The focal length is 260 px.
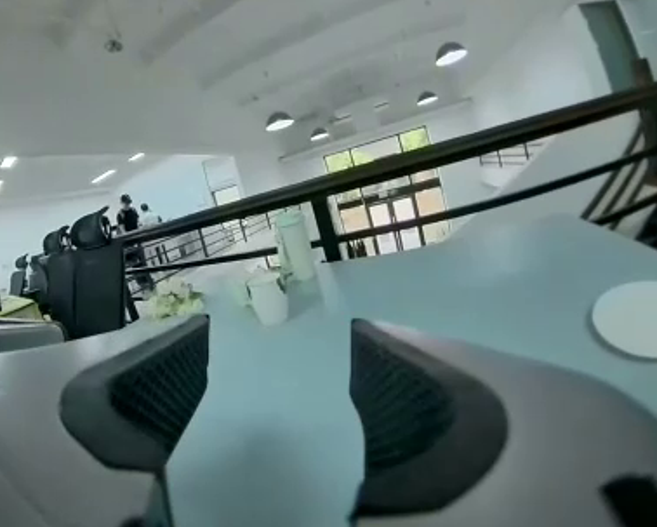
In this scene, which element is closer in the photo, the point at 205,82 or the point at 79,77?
the point at 79,77

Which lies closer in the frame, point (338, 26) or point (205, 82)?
point (338, 26)

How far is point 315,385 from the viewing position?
1.158 ft

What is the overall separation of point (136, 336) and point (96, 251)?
0.653 meters

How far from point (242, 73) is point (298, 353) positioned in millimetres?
5122

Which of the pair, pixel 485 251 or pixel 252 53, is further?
pixel 252 53

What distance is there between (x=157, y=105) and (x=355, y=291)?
443.0 centimetres

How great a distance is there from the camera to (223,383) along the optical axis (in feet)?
1.248

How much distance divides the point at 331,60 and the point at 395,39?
1.310 m

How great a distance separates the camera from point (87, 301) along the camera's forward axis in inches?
37.28

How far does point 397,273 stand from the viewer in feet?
2.063

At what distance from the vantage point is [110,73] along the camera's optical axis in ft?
7.015

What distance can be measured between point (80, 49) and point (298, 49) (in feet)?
11.429

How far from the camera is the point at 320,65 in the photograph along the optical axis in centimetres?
422.2

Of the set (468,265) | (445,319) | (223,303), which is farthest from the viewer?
(223,303)

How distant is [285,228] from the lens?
68.8 cm

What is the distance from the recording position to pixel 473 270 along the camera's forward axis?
1.747 ft

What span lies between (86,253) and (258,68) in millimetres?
4551

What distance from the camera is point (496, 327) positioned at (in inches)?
14.08

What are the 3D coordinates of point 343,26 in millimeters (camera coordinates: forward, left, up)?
(3241, -430, 3780)

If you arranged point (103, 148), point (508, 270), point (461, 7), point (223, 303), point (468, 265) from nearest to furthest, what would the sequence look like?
point (508, 270) < point (468, 265) < point (223, 303) < point (103, 148) < point (461, 7)

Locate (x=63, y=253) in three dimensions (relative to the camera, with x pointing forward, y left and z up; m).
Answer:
(1.056, 1.476, -0.039)

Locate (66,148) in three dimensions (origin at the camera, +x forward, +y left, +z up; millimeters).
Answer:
(1943, 3056, 1180)
